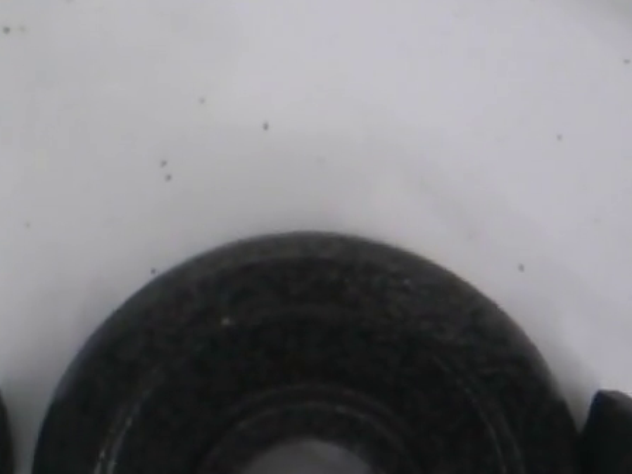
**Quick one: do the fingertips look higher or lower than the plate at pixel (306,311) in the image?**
Lower.

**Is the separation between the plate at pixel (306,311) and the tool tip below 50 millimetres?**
Yes.

